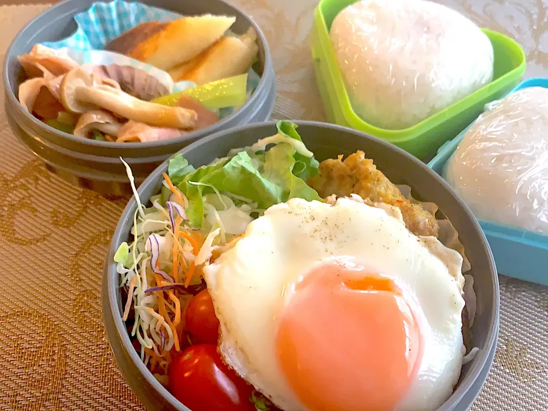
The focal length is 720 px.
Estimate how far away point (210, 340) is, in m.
0.262
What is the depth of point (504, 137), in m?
0.314
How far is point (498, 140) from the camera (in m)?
0.314
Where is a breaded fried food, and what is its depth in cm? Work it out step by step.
Position in the image: (370, 189)
Edges: (319, 163), (438, 226)
Size in pixels = √((438 - 319)² + (226 - 163)²) = 135 px
Actual size ≈ 5.4 cm
Distance from the camera = focal length · actual size / size in pixels = 720 · 5.4 / 135 = 28.8 cm
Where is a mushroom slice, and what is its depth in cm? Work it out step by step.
Position in the image: (120, 103)
Edges: (61, 87), (194, 124)
Size in pixels = √((194 - 61)² + (124 - 87)²) = 138 px
Actual size ≈ 6.3 cm
Distance from the camera = focal length · actual size / size in pixels = 720 · 6.3 / 138 = 32.9 cm
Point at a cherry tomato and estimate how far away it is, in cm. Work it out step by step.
Position in the image: (202, 319)
Edges: (198, 293), (205, 343)
Size in pixels = √((205 - 198)² + (343 - 293)²) = 50 px
Actual size ≈ 1.8 cm
Distance from the camera = focal length · actual size / size in pixels = 720 · 1.8 / 50 = 25.9 cm
